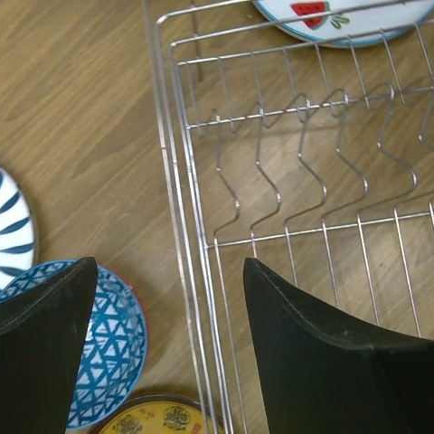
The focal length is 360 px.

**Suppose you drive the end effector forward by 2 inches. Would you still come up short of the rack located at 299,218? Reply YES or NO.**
YES

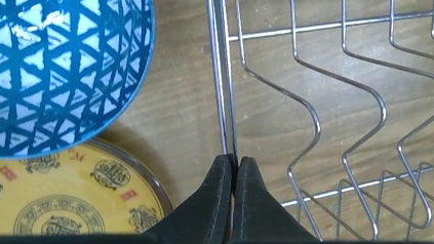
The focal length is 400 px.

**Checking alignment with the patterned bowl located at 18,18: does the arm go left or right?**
Left

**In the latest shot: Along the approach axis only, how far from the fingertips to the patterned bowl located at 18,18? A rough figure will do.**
Around 3 inches

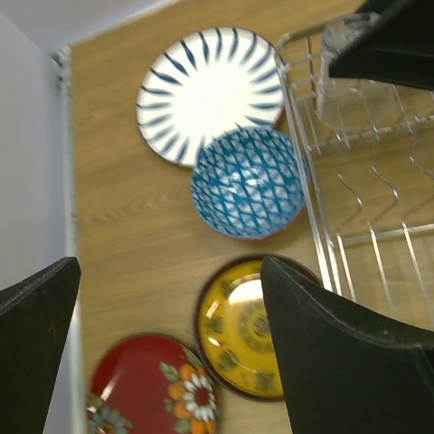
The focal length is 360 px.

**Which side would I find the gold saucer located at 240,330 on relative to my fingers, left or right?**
Right

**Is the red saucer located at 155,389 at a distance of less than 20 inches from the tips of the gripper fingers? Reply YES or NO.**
YES

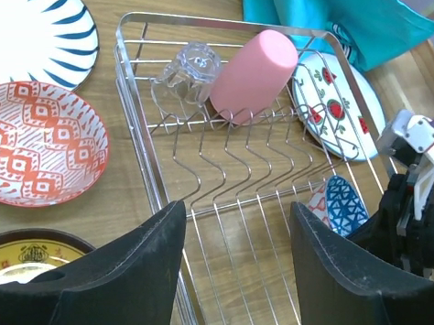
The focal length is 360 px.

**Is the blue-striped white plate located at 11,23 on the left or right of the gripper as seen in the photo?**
Left

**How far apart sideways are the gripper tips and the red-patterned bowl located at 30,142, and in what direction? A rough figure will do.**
Left 8 inches

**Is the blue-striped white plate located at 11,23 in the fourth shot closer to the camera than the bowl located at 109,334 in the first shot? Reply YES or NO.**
NO

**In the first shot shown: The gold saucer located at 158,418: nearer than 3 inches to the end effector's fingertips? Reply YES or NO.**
NO

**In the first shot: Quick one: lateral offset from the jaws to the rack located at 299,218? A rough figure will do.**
Right 4 inches

